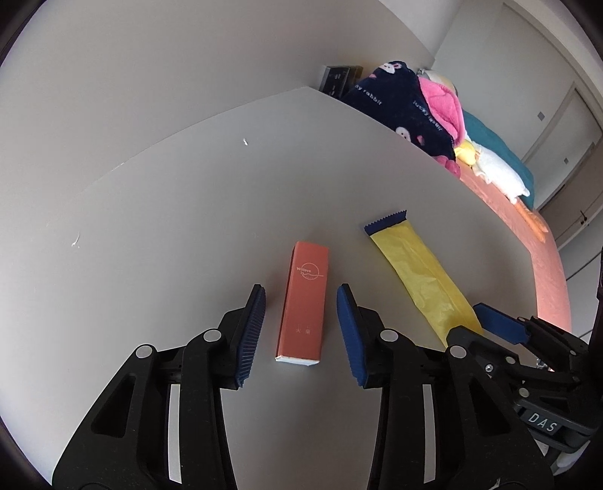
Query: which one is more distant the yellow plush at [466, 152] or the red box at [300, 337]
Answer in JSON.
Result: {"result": "yellow plush"}
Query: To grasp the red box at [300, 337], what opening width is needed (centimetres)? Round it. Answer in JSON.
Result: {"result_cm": 2}
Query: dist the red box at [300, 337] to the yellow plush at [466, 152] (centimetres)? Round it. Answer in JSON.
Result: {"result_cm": 143}
